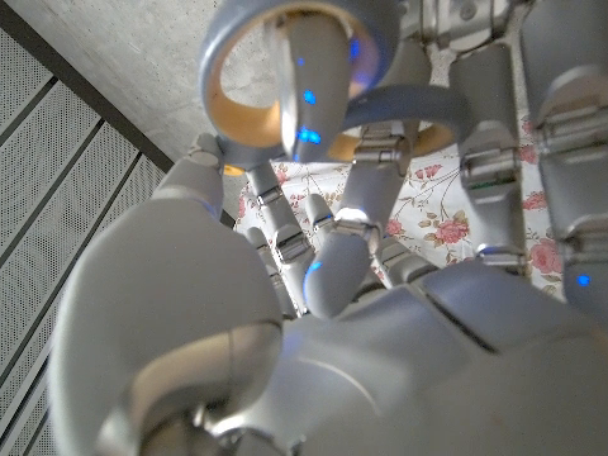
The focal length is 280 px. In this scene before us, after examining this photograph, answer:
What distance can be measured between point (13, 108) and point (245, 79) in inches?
34.43

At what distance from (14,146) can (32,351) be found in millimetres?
695

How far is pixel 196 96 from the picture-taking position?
1.095 metres

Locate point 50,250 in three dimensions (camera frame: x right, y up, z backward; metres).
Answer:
(-0.990, -0.080, -1.014)

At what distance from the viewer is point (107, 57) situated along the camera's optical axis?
1046mm

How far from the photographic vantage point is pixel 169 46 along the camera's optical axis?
3.095 feet

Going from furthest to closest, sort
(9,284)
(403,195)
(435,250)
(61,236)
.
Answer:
(61,236) > (9,284) > (403,195) > (435,250)

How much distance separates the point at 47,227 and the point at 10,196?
144 mm

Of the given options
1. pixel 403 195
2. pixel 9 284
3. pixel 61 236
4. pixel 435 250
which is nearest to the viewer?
pixel 435 250

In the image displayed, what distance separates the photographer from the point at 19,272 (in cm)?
93.1

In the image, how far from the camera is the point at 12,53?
3.196 feet

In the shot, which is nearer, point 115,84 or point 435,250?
point 435,250

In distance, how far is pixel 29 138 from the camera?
99.7cm

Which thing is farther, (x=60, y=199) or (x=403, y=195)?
(x=60, y=199)

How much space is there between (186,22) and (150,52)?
9.00 inches

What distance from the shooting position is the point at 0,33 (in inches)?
37.47

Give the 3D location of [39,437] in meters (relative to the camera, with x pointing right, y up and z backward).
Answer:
(-0.992, -0.724, -0.958)

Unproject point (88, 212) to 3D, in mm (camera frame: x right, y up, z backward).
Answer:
(-935, 62, -1142)

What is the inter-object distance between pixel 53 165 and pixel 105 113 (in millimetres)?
328

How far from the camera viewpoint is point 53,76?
1081 mm

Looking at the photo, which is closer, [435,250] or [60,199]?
[435,250]

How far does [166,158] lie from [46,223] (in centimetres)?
63.6

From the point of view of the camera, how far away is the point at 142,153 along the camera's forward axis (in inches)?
54.31
